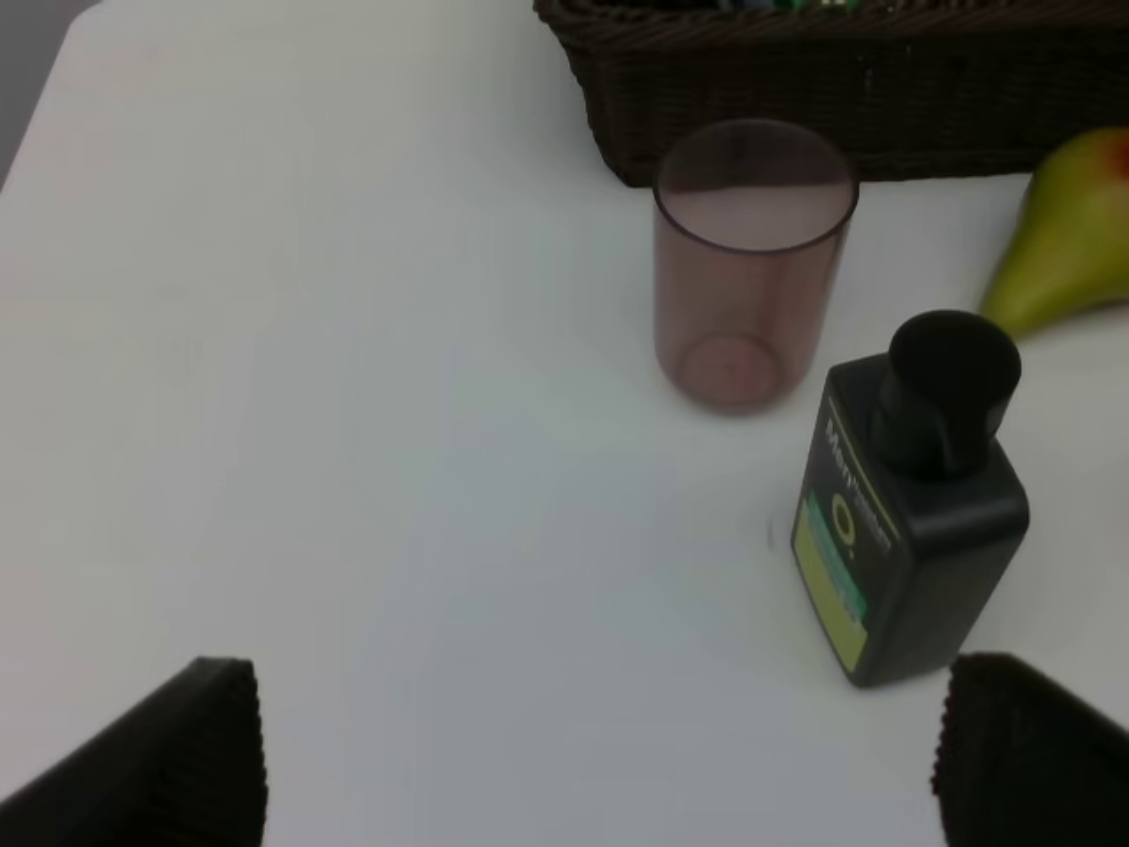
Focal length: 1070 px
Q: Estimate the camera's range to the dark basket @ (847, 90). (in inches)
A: Approximately 16.8 in.
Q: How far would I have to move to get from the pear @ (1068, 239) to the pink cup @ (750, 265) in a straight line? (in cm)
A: About 14.2 cm, straight-line.
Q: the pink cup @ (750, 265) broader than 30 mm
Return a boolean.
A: True
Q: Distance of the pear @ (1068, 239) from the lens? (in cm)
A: Around 39.9 cm.
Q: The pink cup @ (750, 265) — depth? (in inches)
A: Roughly 13.3 in.
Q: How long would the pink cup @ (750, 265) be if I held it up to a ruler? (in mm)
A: 104 mm end to end.
